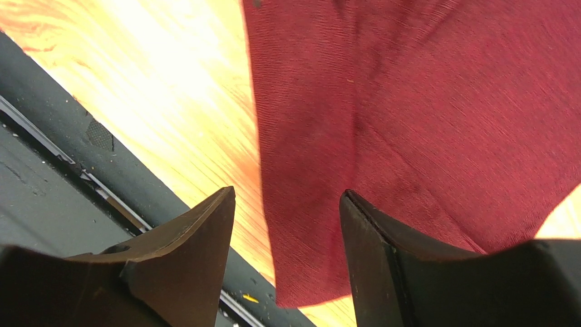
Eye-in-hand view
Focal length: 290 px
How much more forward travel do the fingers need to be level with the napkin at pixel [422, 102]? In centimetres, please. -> I'd say 6.1 centimetres.
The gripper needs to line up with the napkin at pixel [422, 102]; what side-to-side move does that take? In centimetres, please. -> 8.5 centimetres to the right.
